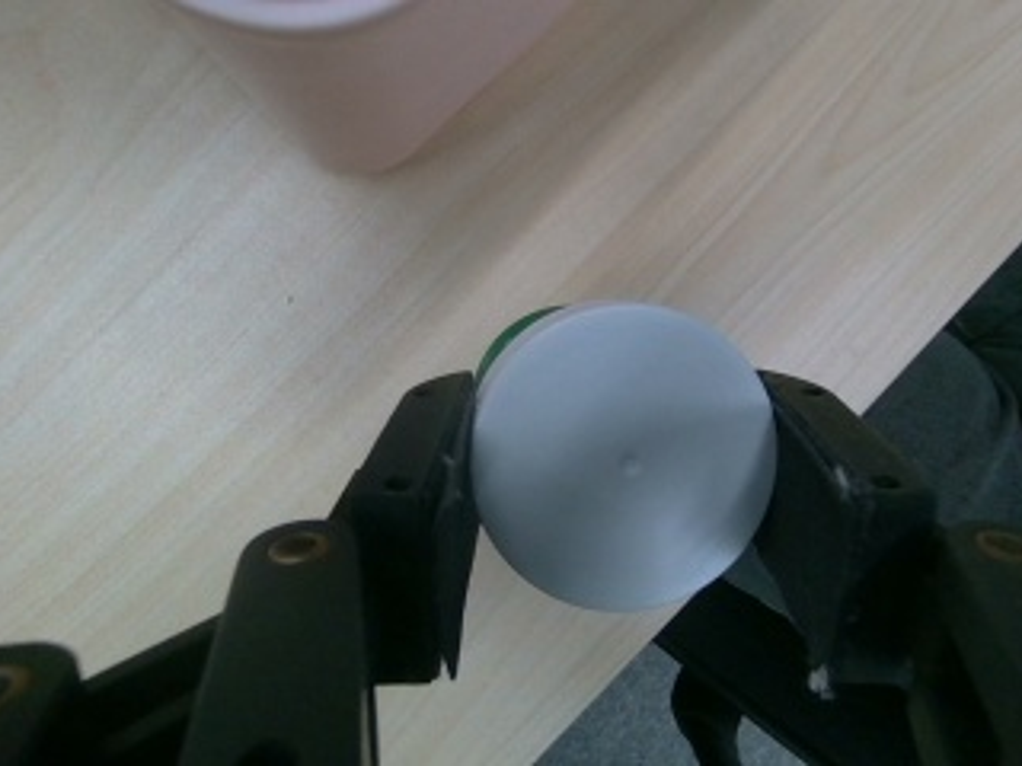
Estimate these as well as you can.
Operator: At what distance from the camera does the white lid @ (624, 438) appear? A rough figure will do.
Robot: Roughly 4 in.
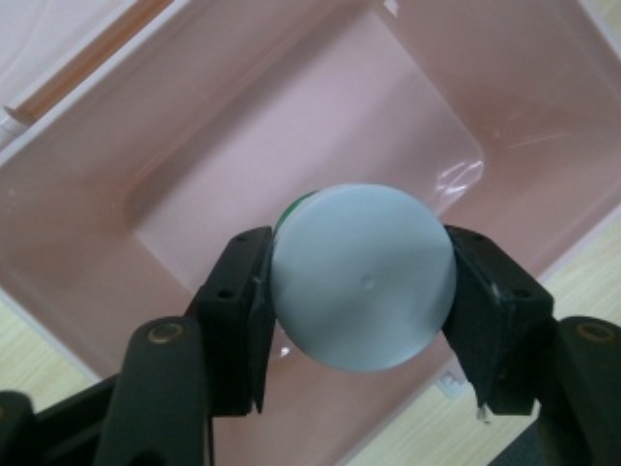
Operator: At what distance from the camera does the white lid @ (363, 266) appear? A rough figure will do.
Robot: Roughly 4 in.
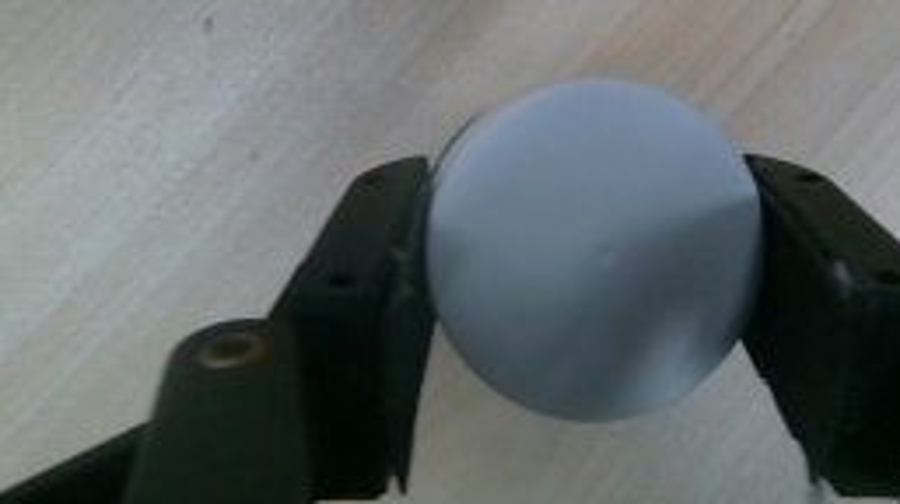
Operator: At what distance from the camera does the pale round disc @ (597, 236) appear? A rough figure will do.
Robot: Roughly 3 in.
